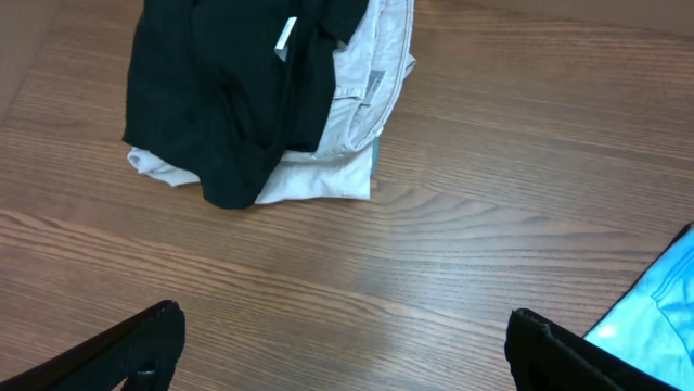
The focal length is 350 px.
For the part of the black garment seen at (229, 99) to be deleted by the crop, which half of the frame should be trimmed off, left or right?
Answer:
left
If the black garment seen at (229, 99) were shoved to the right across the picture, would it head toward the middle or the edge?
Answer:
the middle
